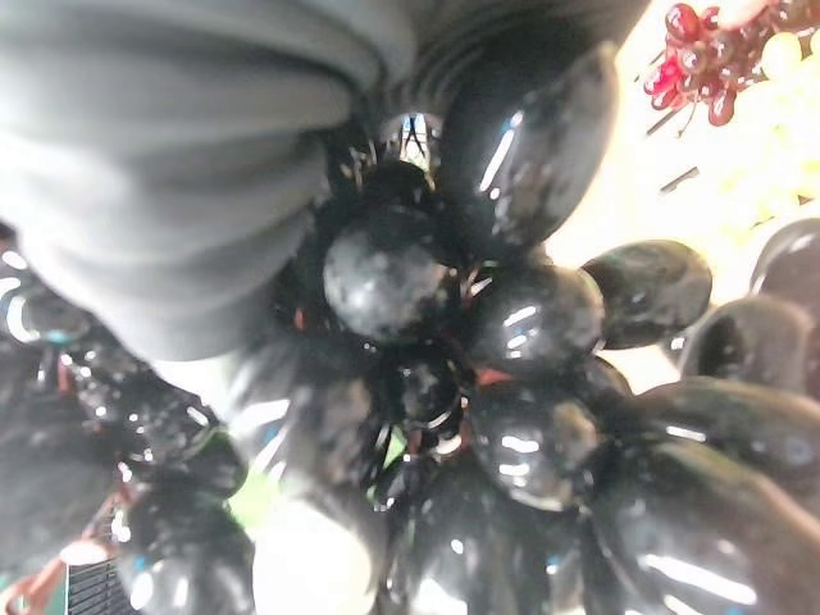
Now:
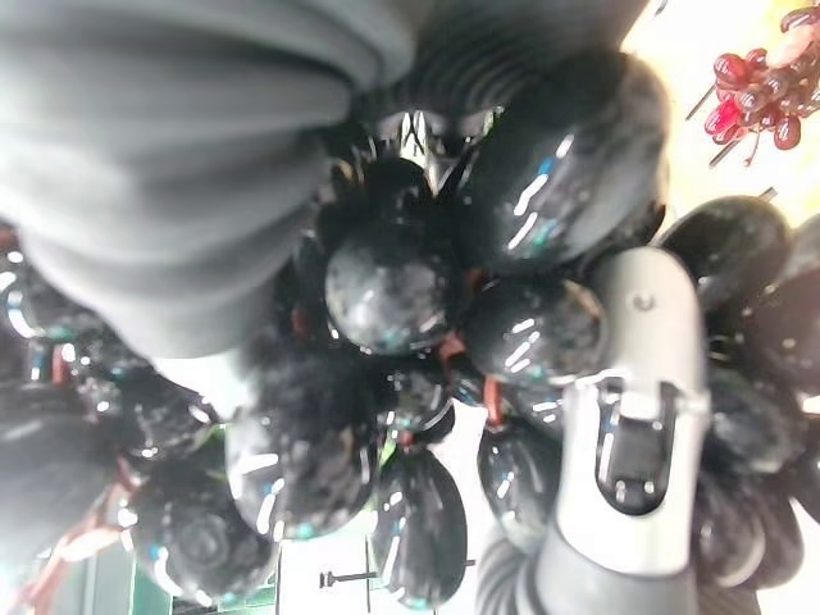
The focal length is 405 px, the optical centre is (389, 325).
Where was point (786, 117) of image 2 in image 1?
[724, 89]
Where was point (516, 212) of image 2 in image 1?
moved
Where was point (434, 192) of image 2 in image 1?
on the gripper
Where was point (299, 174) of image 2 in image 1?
on the gripper
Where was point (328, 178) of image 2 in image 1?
on the gripper
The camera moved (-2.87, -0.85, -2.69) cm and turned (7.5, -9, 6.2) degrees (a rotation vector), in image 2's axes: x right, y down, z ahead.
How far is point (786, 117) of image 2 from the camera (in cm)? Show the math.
Same point in image 1: (724, 89)
Lens distortion: small
Without the rotation = (724, 89) rotated by (-7.5, 9, -6.2) degrees = (786, 87)
Shift in y = 87 − 117 = -30 px
Pixels from centre = 87 − 325 = -238 px
Depth = (focal length × move down − pixels from centre × move ahead) ÷ shift = (405 × (-0.85) − (-238) × (-2.69)) ÷ (-30) = (-344.25 − 640.22) ÷ (-30) = -984.47 ÷ (-30) = 32.8 cm
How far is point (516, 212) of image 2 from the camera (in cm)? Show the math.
Same point in image 1: it moved, so can't triangulate
Estimated depth ≈ 6.5 cm
